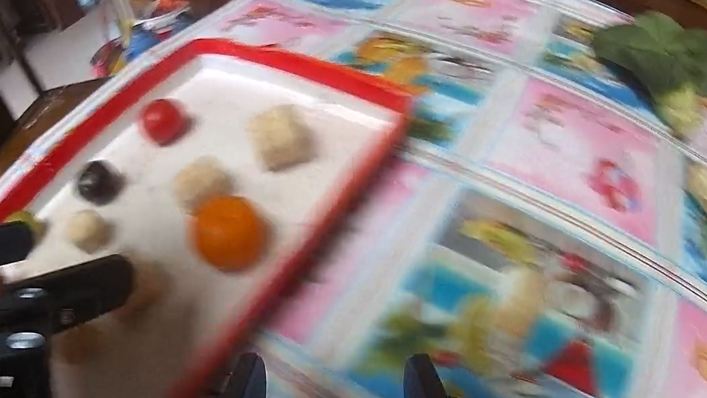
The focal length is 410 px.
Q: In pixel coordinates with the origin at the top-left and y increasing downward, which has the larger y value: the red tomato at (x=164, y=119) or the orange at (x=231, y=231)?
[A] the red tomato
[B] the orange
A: B
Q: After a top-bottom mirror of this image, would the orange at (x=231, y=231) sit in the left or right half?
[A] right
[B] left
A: B
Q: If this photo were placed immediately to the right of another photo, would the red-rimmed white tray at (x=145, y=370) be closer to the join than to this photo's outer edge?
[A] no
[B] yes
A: B
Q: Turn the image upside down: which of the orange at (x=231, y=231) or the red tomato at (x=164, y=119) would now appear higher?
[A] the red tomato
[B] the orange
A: B
